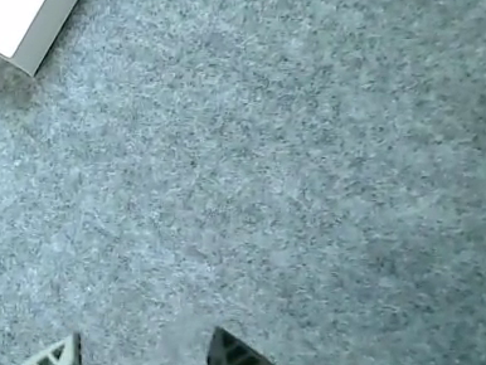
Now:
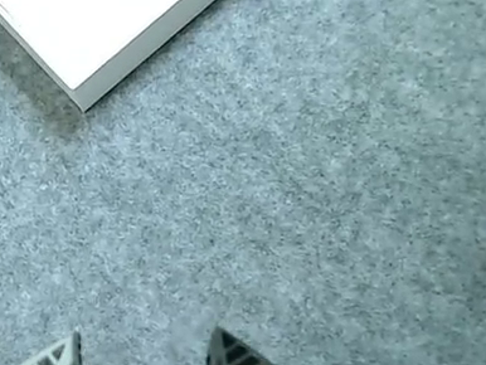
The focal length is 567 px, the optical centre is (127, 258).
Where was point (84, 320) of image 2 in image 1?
[94, 278]
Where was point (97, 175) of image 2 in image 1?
[64, 134]
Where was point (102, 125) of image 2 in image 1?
[54, 83]
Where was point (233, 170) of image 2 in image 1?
[194, 84]
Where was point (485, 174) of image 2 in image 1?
[458, 0]
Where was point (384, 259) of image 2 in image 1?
[374, 127]
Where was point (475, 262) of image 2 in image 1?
[471, 97]
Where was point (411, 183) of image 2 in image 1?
[380, 36]
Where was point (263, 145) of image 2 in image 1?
[218, 48]
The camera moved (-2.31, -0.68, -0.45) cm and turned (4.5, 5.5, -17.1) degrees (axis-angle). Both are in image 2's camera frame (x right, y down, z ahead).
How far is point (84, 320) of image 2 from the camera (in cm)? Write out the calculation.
In image 1: (94, 278)
Lens distortion: small
Corrected for the turn = (94, 278) rotated by (-4.5, -5.5, 17.1) degrees = (28, 304)
Parallax in x = 28 - 84 = -56 px
Pixels from centre = 28 - 127 = -99 px
Depth = (focal length * move right - pixels from centre * move ahead) / parallax = (567 * (-2.31) - (-99) * (-0.45)) / (-56) = (-1309.77 - 44.55) / (-56) = -1354.32 / (-56) = 24.2 cm
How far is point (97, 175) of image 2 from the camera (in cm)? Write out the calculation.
In image 1: (64, 134)
Lens distortion: small
Corrected for the turn = (64, 134) rotated by (-4.5, -5.5, 17.1) degrees = (43, 157)
Parallax in x = 43 - 97 = -54 px
Pixels from centre = 43 - 127 = -84 px
Depth = (focal length * move right - pixels from centre * move ahead) / parallax = (567 * (-2.31) - (-84) * (-0.45)) / (-54) = (-1309.77 - 37.8) / (-54) = -1347.57 / (-54) = 25.0 cm
